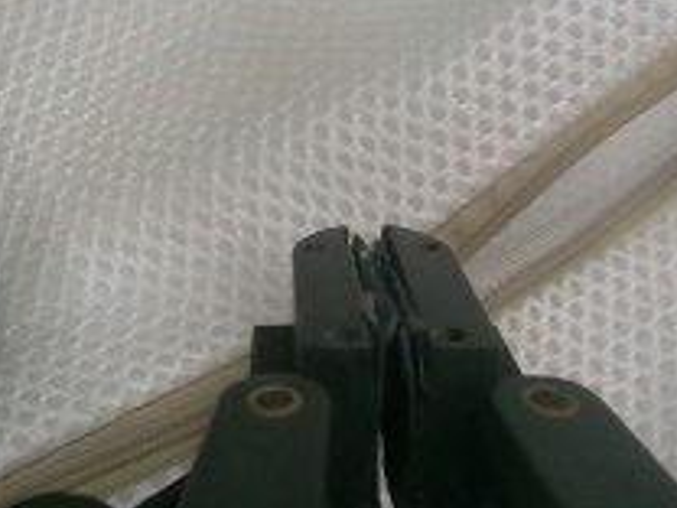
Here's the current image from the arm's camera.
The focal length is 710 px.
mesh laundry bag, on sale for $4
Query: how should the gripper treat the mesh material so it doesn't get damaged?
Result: pinch it gently and don't snag the holes
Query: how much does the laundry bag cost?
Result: it costs $4.
Query: What is the distance between the camera and the surface at (525, 490) in mm? Use a full sentence.
Result: The surface at (525, 490) lies at roughly 62 mm from the camera.
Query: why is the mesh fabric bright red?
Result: it isn't red, it's white
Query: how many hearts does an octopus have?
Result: an octopus has three hearts.
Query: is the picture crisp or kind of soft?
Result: it's kind of soft and grainy, without much fine detail.
Query: Are the camera and the zipper at (623, 141) separated by more than 50 mm?
Result: yes
